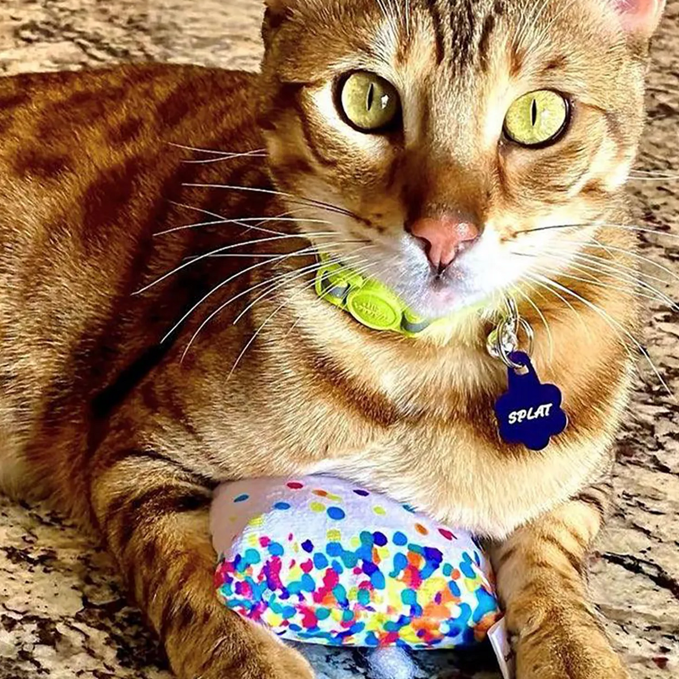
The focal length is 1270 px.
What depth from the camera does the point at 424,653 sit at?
35.8 inches

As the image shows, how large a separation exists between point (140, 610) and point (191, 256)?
0.39 metres

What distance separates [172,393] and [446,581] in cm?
34

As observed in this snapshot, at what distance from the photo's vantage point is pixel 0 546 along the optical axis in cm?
103

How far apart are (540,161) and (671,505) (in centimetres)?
30

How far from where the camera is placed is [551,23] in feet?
3.34

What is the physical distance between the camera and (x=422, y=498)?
1.01 m

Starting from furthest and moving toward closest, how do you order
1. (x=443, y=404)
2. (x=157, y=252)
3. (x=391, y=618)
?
1. (x=157, y=252)
2. (x=443, y=404)
3. (x=391, y=618)

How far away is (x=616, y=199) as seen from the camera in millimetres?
1084

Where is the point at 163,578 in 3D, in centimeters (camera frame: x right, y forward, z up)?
(-13, 97, -18)

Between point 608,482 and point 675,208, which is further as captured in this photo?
point 675,208

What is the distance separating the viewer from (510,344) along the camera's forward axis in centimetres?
103

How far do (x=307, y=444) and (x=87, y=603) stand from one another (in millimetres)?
210

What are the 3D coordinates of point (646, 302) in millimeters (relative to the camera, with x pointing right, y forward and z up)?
(326, 1343, 40)

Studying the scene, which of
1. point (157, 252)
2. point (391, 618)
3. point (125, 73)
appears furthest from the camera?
point (125, 73)

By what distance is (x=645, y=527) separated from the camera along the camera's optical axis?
1.02m

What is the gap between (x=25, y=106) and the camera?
144 centimetres

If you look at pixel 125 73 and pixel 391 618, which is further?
pixel 125 73

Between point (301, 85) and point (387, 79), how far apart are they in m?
0.09

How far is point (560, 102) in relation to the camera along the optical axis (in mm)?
1005

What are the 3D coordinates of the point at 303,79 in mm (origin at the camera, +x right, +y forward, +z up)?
(-30, 1047, 214)

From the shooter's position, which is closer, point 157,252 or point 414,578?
point 414,578

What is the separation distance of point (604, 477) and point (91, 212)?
0.60m
